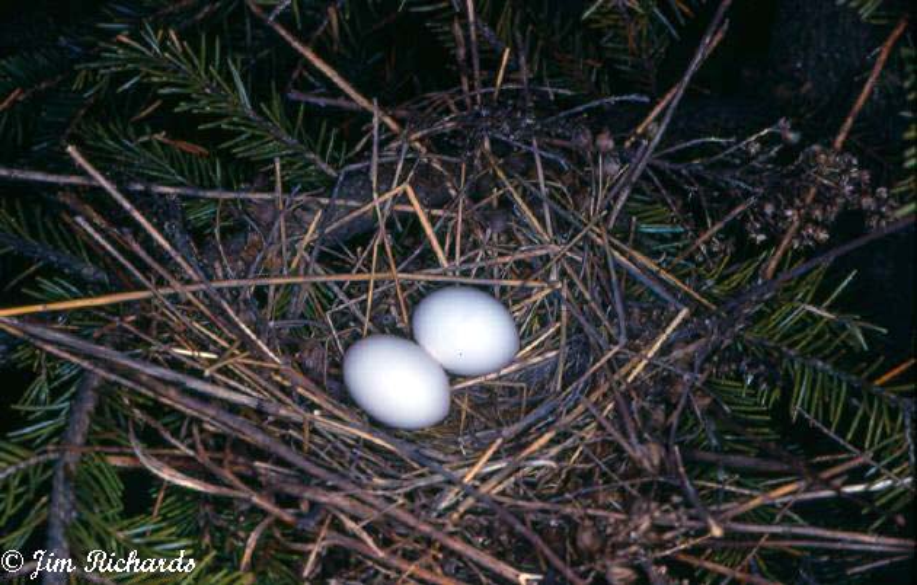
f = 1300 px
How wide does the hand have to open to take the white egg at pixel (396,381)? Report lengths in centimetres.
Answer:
2.0 centimetres
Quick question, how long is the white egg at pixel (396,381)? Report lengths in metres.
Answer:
0.028 metres
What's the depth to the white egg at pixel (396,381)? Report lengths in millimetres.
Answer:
304 millimetres
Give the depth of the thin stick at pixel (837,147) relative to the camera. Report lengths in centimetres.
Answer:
27.5 centimetres
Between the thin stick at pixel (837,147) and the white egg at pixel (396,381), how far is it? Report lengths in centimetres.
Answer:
11.2 centimetres
